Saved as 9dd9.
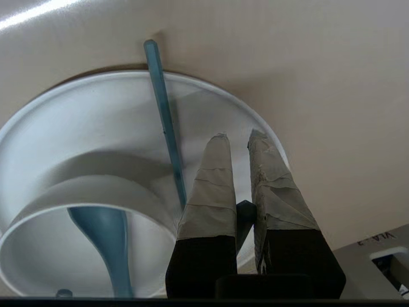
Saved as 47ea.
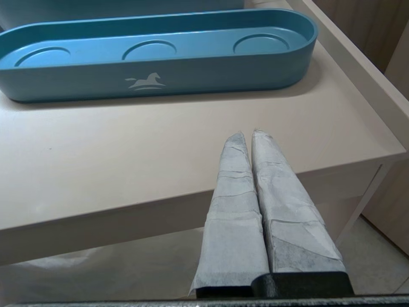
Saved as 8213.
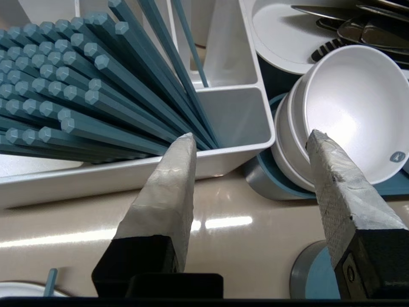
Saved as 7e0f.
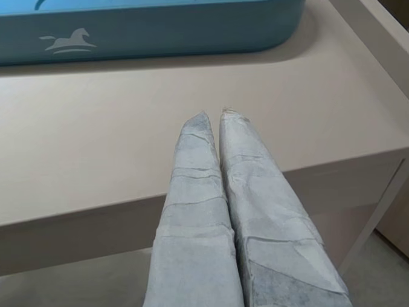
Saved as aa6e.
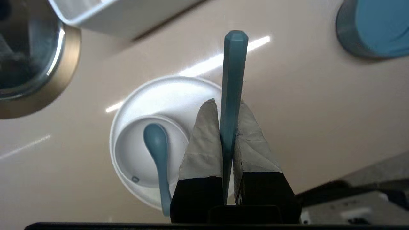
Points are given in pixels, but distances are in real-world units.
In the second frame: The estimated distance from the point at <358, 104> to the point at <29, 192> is 32.8 cm.
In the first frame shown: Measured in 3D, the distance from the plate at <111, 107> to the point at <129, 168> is 4.7 cm.
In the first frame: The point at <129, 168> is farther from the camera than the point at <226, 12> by 4.0 cm.
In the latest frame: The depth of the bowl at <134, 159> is 33.1 cm.
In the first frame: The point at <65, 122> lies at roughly 18.2 cm from the camera.
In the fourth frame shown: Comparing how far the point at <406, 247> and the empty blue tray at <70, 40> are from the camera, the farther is the point at <406, 247>.
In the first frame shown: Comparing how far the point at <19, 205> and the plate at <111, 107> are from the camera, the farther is the point at <19, 205>.
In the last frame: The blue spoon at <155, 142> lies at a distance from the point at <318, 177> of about 29.3 cm.
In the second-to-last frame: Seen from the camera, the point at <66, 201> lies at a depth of 23.1 cm.
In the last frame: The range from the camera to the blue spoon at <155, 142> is 33.1 cm.
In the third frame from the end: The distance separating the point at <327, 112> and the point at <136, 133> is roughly 17.4 cm.
